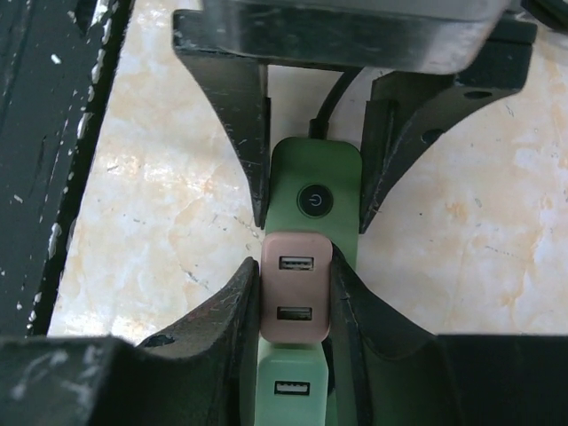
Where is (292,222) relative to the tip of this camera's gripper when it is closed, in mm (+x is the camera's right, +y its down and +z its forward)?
(-2, -17, 34)

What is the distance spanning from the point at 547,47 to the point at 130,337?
0.301 m

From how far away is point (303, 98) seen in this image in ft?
0.727

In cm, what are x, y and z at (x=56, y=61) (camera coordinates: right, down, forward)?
(-12.4, -8.3, 21.7)

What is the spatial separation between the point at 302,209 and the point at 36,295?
0.486ft

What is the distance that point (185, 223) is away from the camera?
215 millimetres

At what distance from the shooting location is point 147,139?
0.218 m

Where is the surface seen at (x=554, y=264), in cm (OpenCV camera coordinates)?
(16.3, 3.1, 21.9)

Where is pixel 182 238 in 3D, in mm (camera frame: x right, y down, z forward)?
(-55, 14, 215)

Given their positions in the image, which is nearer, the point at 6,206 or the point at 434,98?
the point at 434,98

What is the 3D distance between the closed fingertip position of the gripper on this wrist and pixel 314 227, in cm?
3.7

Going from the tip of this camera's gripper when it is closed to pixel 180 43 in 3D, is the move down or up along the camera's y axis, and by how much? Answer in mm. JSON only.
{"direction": "up", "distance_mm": 63}

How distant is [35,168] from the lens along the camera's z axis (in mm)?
213

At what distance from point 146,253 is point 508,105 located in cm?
23.0

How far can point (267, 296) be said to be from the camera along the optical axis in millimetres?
135

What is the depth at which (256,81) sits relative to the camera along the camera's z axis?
0.360 feet

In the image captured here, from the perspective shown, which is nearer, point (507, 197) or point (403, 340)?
point (403, 340)

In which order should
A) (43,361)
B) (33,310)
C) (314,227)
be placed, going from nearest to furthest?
(43,361), (314,227), (33,310)

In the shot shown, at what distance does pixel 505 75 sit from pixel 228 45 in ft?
0.264

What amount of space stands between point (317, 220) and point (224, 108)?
0.074 meters

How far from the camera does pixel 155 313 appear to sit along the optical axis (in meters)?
0.211

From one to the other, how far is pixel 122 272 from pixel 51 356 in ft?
0.629

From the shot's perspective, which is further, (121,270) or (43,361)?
(121,270)

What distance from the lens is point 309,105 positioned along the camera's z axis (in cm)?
22.2

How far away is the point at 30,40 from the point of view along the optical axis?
0.217 meters

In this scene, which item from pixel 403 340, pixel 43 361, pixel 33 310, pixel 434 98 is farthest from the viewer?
pixel 33 310

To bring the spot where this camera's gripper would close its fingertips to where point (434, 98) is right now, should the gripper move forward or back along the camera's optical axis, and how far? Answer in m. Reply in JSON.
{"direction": "back", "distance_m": 0.037}
